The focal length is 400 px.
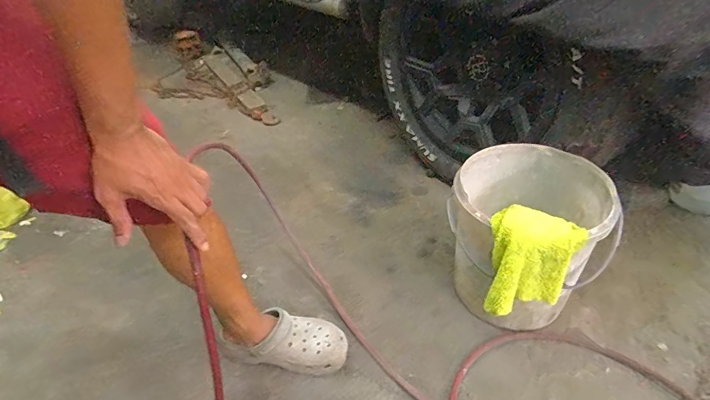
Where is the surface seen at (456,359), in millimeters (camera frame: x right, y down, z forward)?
(212, 334, 830)

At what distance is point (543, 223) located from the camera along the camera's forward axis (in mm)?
688

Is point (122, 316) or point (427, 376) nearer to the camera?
point (427, 376)

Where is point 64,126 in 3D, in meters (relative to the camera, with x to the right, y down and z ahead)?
(-0.330, -0.084, 0.445)

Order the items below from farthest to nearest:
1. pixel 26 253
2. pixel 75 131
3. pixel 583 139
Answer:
pixel 26 253
pixel 583 139
pixel 75 131

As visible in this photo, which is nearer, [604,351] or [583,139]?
[604,351]

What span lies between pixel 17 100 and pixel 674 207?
4.596ft

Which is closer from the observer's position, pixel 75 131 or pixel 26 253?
pixel 75 131

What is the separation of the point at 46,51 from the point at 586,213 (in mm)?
949

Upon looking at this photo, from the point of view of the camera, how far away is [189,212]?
1.614ft

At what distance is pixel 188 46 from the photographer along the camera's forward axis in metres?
2.421

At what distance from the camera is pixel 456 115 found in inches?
47.70

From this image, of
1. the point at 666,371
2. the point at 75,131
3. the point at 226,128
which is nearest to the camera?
the point at 75,131

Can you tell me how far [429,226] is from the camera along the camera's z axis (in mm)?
1102

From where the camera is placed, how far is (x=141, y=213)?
549 mm

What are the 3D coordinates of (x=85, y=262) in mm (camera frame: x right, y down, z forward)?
(-804, 185, 1169)

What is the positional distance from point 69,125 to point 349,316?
2.193 feet

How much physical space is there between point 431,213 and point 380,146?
513mm

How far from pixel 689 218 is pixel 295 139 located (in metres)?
1.323

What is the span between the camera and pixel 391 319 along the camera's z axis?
2.982 ft

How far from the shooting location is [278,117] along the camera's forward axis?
69.62 inches

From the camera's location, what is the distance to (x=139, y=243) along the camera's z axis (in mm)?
1129

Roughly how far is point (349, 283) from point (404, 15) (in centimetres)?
81.7
